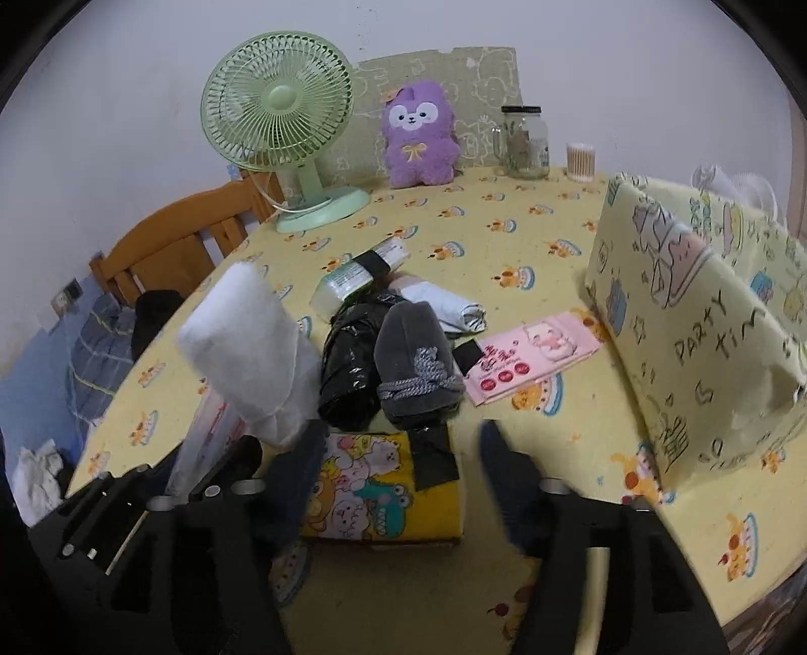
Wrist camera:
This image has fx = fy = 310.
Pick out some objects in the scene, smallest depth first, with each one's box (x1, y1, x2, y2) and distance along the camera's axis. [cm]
- yellow cartoon box: [301, 433, 464, 543]; 11.5 cm
- gray velvet pouch: [374, 302, 464, 430]; 13.6 cm
- black plastic bag: [319, 291, 408, 432]; 15.6 cm
- pink tissue packet: [464, 312, 601, 406]; 17.2 cm
- white cloth roll: [389, 275, 487, 333]; 19.6 cm
- glass mason jar: [492, 106, 549, 179]; 43.0 cm
- purple plush toy: [382, 81, 460, 188]; 44.7 cm
- wooden chair: [89, 173, 283, 306]; 72.5 cm

